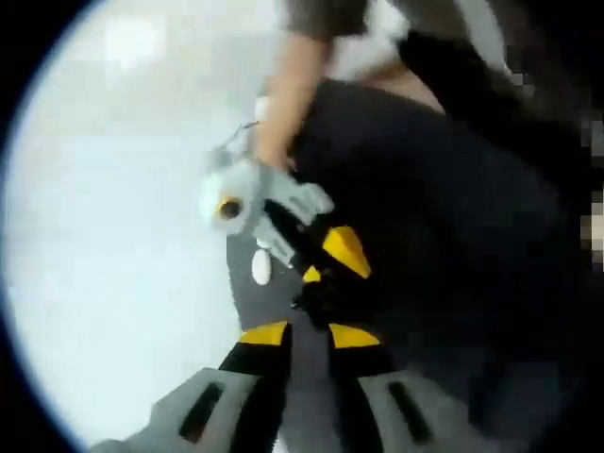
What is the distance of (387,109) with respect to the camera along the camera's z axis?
0.14 meters

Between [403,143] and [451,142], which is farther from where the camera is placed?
[403,143]

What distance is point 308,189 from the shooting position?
0.18 m

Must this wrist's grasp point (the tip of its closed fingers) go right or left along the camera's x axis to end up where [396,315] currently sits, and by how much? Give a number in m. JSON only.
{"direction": "right", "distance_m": 0.072}

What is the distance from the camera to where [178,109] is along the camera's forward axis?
1.367 feet

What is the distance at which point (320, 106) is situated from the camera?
23.3 centimetres

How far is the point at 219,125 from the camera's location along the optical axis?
0.52 m

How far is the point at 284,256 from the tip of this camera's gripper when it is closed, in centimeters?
9.4

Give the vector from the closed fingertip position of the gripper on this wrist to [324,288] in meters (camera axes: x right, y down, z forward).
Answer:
(0.016, -0.004, 0.038)

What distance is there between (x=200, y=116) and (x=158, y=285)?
0.59 m

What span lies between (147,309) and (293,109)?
711mm

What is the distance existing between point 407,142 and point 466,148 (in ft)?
0.17

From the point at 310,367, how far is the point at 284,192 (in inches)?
9.00

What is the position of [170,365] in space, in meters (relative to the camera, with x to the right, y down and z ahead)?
(-0.409, 0.395, 0.384)

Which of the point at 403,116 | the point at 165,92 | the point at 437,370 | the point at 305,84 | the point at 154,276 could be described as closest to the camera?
the point at 437,370

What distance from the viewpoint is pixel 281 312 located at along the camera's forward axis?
31.1 centimetres

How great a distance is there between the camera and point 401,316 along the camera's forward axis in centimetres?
13.2

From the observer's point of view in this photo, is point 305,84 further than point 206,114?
No

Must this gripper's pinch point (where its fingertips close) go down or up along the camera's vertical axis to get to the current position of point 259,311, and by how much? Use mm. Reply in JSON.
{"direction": "down", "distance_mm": 126}

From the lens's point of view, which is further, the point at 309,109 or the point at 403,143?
the point at 309,109

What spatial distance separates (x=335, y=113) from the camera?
205 millimetres

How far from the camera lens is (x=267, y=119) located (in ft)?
0.80

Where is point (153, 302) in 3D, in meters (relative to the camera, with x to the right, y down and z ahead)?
(-0.532, 0.240, 0.501)

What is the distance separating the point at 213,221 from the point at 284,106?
0.584ft

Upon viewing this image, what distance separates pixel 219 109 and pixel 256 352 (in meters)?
0.64

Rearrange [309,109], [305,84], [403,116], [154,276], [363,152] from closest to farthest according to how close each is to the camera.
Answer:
[403,116]
[363,152]
[305,84]
[309,109]
[154,276]

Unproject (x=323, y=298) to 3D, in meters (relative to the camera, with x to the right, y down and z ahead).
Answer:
(0.012, 0.054, 0.155)
